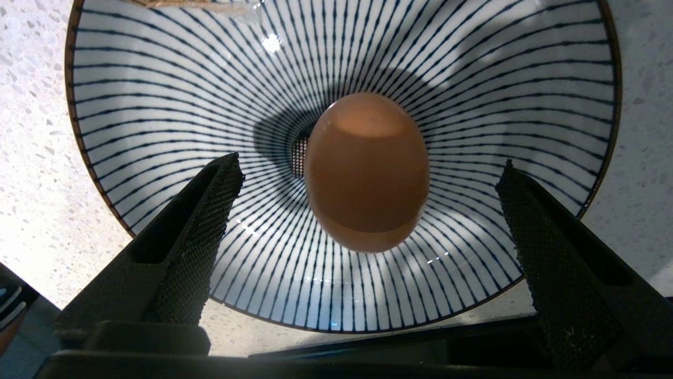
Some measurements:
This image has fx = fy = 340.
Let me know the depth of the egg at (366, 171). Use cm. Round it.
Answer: 10
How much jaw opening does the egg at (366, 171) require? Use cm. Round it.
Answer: 4
